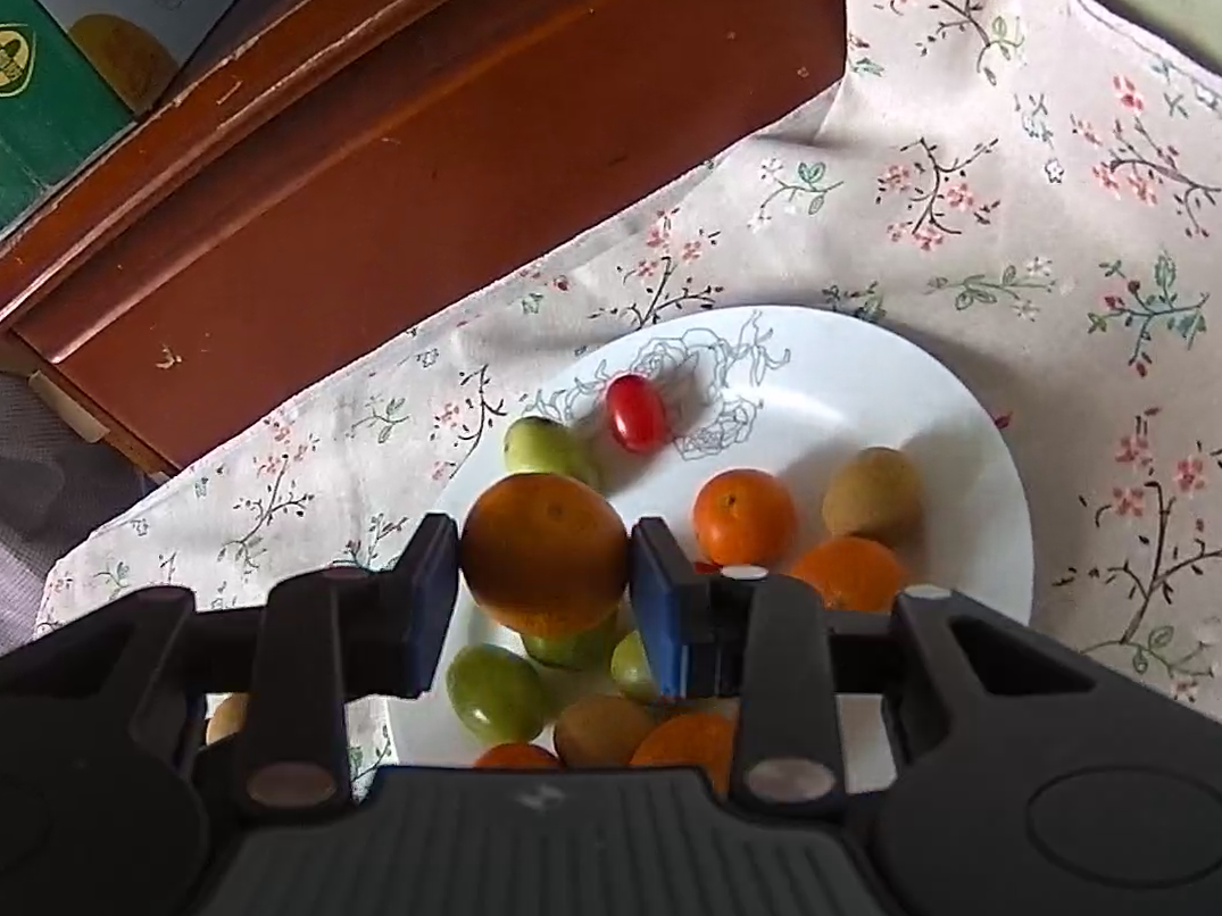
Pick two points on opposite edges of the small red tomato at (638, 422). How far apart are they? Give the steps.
Real span ~ 2.7 cm
Endpoints: (625, 374), (647, 453)
Span in pixels = sqrt((647 - 625)**2 + (453 - 374)**2) = 82 px
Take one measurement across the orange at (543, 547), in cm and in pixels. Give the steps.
Real span ~ 2.8 cm
Endpoints: (543, 473), (543, 639)
Span in pixels = 639 - 473 = 166 px
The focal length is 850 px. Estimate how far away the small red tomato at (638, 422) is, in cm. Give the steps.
Depth = focal length * real span / span in pixels = 850 * 2.7 / 82 = 28.0 cm
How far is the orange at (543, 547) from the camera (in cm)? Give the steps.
Depth = focal length * real span / span in pixels = 850 * 2.8 / 166 = 14.3 cm
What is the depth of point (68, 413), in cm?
54.9
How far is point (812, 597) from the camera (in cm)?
8.9
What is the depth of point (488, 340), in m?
0.358
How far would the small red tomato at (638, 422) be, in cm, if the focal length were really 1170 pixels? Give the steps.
Depth = focal length * real span / span in pixels = 1170 * 2.7 / 82 = 38.5 cm
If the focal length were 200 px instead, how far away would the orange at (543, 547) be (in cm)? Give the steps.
Depth = focal length * real span / span in pixels = 200 * 2.8 / 166 = 3.4 cm
